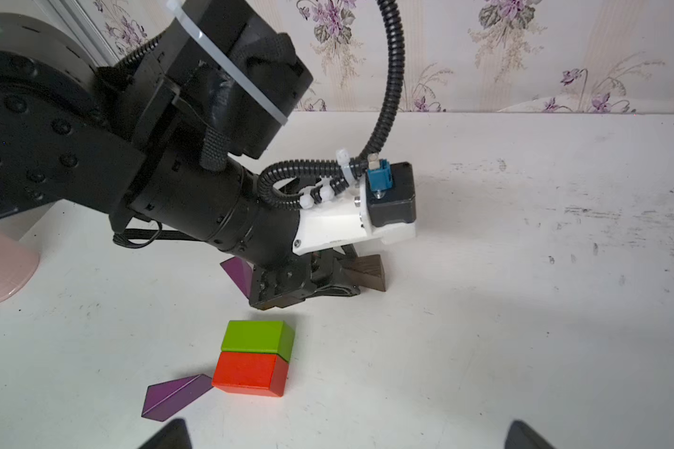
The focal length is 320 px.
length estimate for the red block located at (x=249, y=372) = 66 mm.
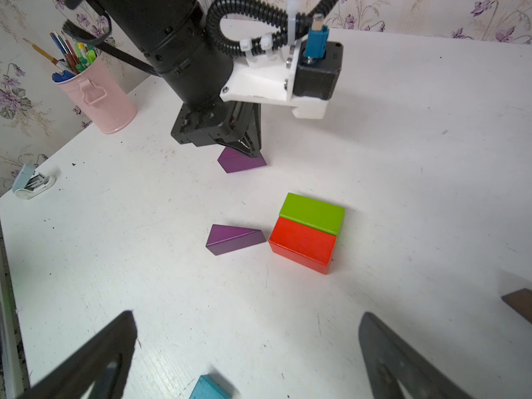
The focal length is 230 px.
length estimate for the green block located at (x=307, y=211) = 59 mm.
